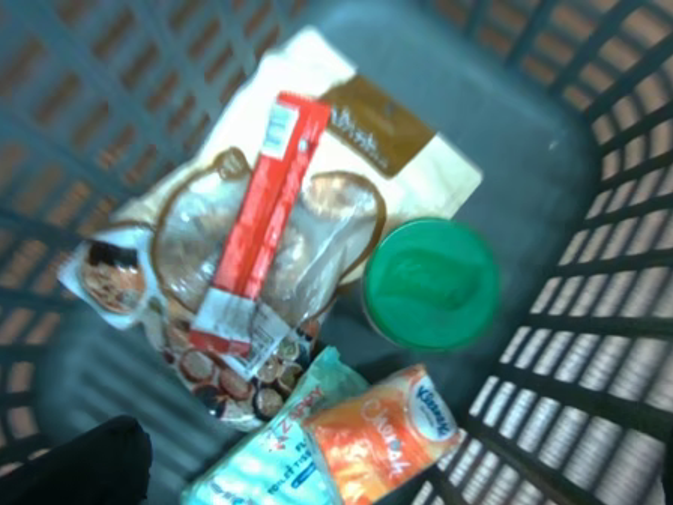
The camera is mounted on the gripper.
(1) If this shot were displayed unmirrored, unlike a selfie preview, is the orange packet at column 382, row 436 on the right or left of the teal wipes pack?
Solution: right
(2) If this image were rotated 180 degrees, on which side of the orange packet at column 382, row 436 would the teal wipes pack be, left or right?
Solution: right
